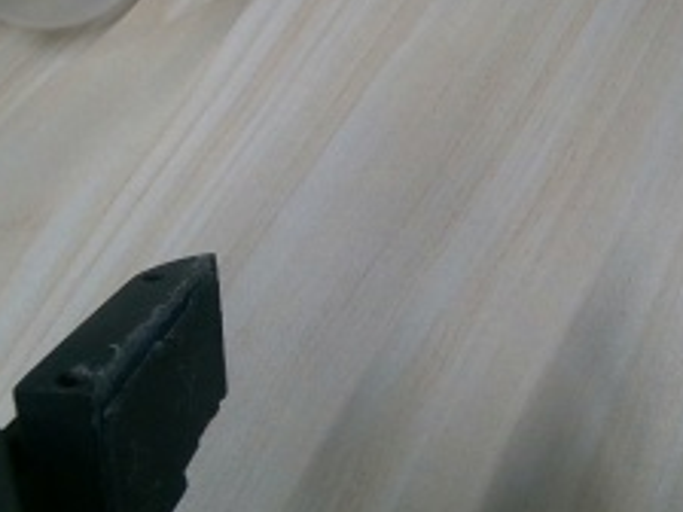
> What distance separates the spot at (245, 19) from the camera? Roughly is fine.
It's 18 centimeters away.
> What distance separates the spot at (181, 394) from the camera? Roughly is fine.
It's 8 centimeters away.
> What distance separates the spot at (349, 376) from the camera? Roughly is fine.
It's 14 centimeters away.
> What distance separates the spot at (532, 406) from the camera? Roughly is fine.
It's 13 centimeters away.
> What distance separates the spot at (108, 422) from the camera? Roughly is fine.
It's 7 centimeters away.
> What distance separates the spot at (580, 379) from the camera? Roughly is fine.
It's 13 centimeters away.
